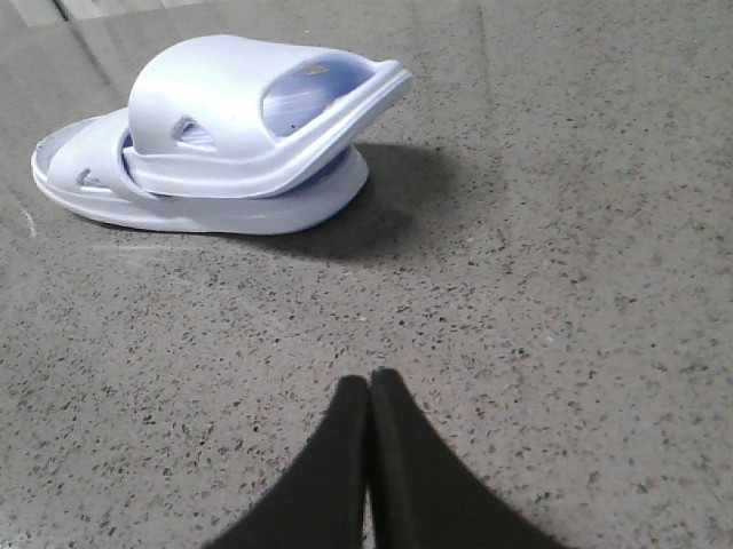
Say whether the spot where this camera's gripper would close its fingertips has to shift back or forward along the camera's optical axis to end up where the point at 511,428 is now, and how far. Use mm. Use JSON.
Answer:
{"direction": "forward", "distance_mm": 74}

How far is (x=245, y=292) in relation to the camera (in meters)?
0.28

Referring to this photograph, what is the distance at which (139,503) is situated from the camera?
21.0cm

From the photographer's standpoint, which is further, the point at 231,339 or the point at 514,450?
the point at 231,339

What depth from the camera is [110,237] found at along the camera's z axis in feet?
1.18

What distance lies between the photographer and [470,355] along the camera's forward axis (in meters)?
0.22

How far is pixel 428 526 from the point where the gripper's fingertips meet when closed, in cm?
5.4

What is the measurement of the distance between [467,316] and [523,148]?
0.12 meters

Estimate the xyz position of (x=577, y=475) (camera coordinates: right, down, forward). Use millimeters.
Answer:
(64, 66, 174)

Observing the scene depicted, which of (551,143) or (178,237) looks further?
(178,237)

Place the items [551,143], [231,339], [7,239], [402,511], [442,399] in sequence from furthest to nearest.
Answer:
1. [7,239]
2. [551,143]
3. [231,339]
4. [442,399]
5. [402,511]

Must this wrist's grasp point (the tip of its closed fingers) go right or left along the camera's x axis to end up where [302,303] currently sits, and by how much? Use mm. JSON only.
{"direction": "left", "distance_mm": 33}

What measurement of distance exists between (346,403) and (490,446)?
0.352ft

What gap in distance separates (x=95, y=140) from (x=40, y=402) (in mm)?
152

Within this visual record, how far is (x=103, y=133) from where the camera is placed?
13.00 inches

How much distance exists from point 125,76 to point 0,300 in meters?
0.34

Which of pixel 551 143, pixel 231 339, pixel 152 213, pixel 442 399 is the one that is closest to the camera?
pixel 442 399

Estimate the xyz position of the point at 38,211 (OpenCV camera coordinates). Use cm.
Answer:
(-24.4, -3.8, 41.5)

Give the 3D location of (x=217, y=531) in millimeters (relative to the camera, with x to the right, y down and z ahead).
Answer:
(-53, 92, 193)

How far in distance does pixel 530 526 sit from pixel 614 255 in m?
0.19

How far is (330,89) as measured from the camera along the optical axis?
29.5cm

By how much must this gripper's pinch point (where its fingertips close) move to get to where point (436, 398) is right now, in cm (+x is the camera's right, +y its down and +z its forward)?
(2.4, 1.8, 9.0)

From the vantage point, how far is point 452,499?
0.230ft

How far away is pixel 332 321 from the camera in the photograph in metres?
0.25

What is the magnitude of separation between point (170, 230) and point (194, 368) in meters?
0.12

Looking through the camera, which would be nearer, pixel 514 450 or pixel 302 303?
pixel 514 450

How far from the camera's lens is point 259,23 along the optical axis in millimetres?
598
